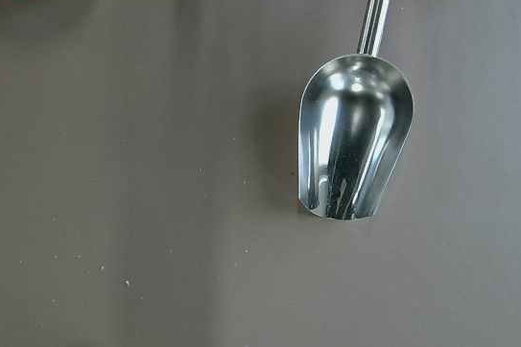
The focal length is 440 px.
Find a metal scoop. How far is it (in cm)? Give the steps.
Position in the image: (357, 105)
Opposite edges: (316, 71), (410, 94)
Size in pixels = sqrt((410 - 316)^2 + (94 - 71)^2) = 97 px
Physical size ≈ 8.1 cm
Depth = focal length * physical size / size in pixels = 440 * 8.1 / 97 = 36.7 cm
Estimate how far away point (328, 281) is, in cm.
40.7
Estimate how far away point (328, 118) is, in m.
0.392
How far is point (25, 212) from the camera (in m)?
0.415
